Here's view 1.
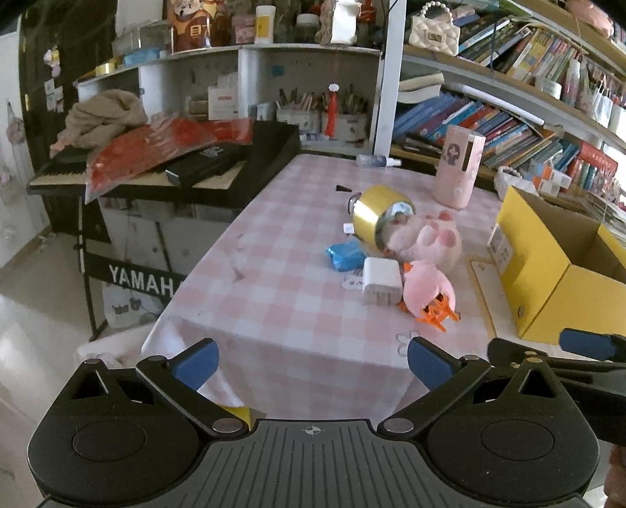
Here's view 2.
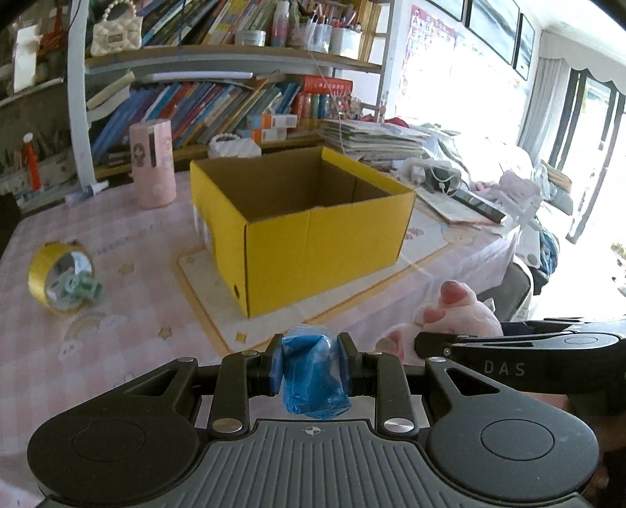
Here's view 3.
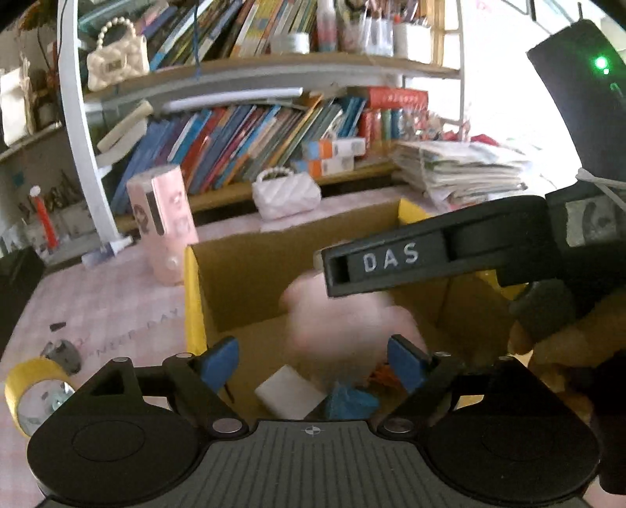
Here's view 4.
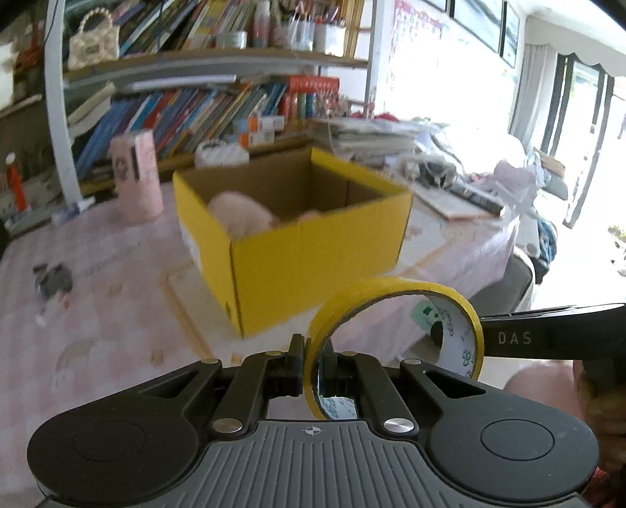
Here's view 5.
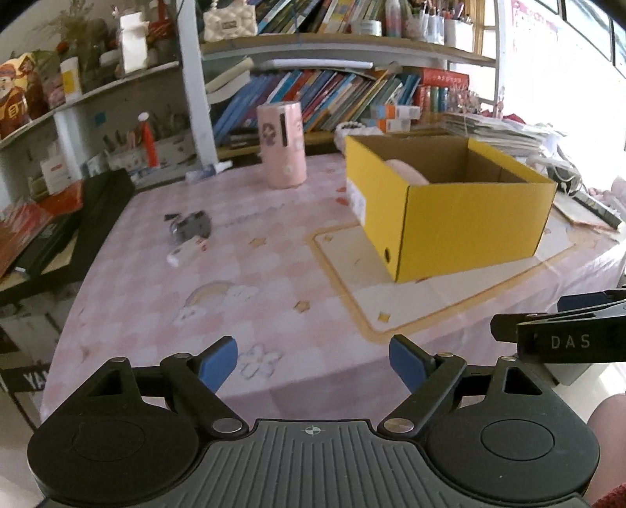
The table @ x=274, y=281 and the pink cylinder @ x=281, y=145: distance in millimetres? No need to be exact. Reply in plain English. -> I'd say 287 millimetres.
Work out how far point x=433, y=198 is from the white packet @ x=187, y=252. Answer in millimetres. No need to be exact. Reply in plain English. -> I get 314 millimetres.
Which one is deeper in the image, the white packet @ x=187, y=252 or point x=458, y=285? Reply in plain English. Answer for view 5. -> The white packet @ x=187, y=252 is deeper.
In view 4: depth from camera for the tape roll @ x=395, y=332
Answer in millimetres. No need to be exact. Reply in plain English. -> I'd estimate 384 millimetres.
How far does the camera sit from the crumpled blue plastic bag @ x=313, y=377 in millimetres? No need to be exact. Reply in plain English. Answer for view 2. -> That's 114 millimetres.
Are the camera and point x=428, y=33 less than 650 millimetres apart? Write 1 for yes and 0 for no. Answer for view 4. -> 0
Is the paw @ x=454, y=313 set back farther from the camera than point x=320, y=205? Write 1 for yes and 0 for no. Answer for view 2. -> 0
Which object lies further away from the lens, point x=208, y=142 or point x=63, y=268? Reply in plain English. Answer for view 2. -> Point x=208, y=142 is further away.
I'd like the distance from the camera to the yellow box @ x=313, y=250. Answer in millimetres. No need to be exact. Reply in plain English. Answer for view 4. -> 280 millimetres from the camera.
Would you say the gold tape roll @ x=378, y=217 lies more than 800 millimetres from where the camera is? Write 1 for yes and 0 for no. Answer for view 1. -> 0
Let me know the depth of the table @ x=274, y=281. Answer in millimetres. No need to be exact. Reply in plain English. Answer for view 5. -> I'd say 338 millimetres.
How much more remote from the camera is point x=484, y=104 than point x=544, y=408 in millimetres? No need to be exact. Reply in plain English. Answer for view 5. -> Close to 754 millimetres.
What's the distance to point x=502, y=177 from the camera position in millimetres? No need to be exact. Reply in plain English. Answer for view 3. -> Close to 535 millimetres.
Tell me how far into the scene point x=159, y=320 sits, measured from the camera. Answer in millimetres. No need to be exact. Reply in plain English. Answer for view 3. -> Its depth is about 342 millimetres.
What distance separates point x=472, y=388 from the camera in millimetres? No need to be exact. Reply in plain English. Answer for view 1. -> Estimated at 72 millimetres.
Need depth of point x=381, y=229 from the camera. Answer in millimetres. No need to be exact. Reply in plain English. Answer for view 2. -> Its depth is about 356 millimetres.
